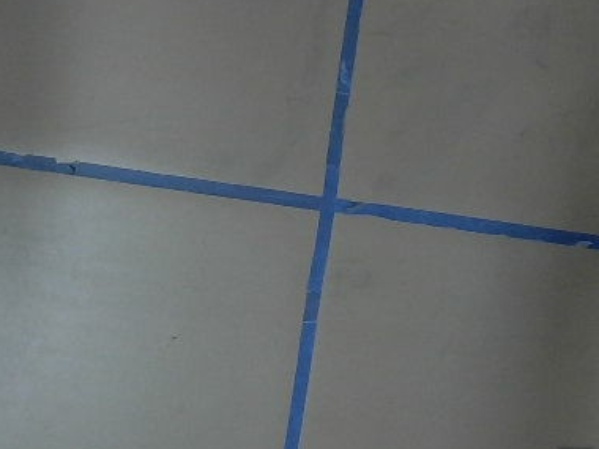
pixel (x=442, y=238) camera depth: 0.511 m
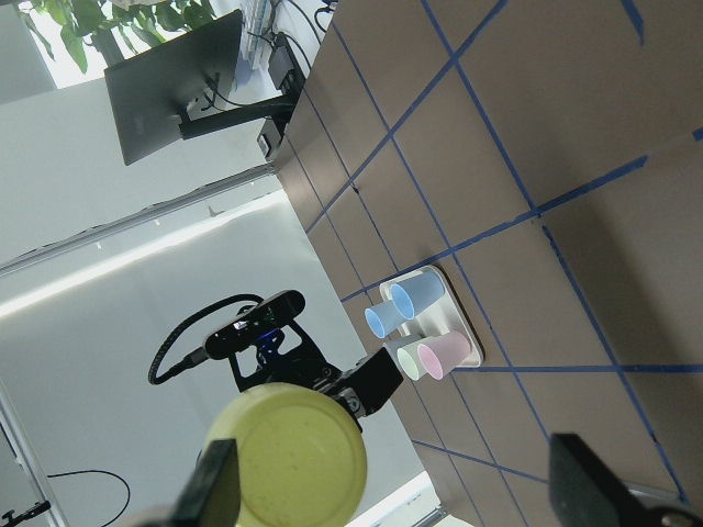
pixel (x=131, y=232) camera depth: 1.477 m
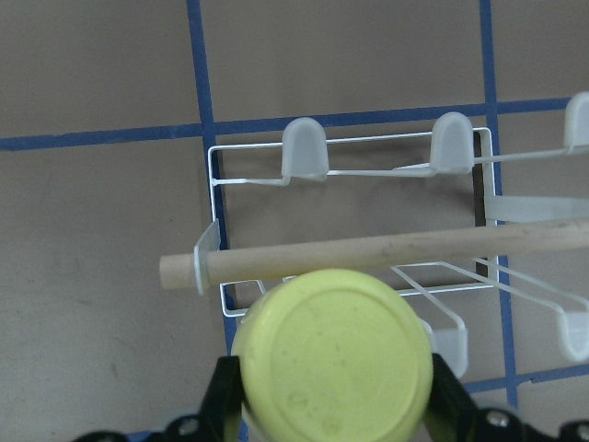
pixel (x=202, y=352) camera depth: 0.343 m
